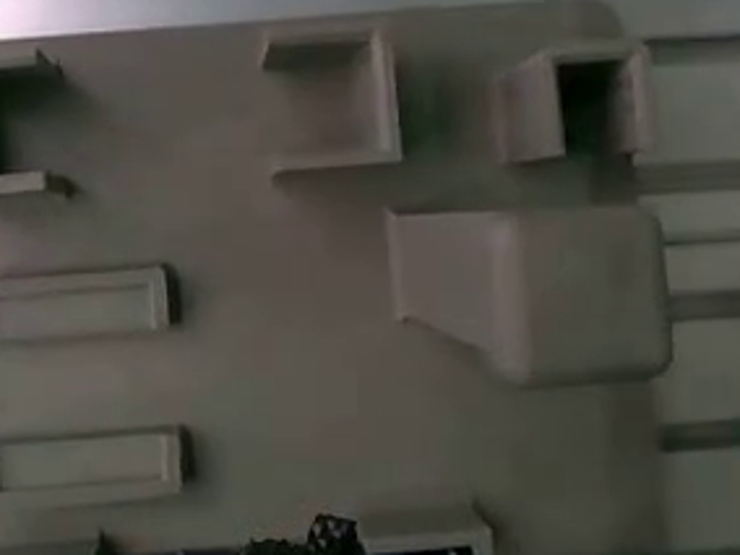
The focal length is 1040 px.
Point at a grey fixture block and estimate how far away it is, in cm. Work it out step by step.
Pixel: (553, 295)
Edges: (526, 208), (534, 383)
Span in pixels = sqrt((534 - 526)^2 + (383 - 208)^2) = 175 px
Real span: about 2.9 cm
Distance = focal length * real span / span in pixels = 1040 * 2.9 / 175 = 17.2 cm
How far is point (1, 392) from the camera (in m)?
0.30
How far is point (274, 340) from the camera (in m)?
0.30
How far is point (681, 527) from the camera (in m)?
0.31
